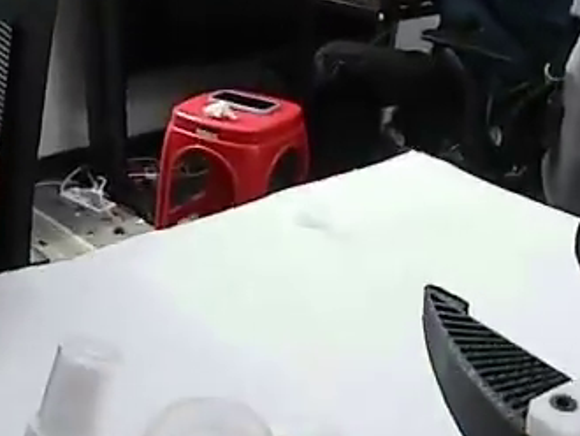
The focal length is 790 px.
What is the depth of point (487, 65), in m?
1.725
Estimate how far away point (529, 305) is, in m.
0.537
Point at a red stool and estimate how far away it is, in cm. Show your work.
Position in the image: (252, 143)
Edge pixels: (160, 168), (303, 126)
Size in the image = sqrt((303 - 160)^2 + (168 - 126)^2) = 149 px
True size: about 34.4 cm
Depth = focal length * true size / size in the image = 790 * 34.4 / 149 = 182.4 cm
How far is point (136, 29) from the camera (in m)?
2.148
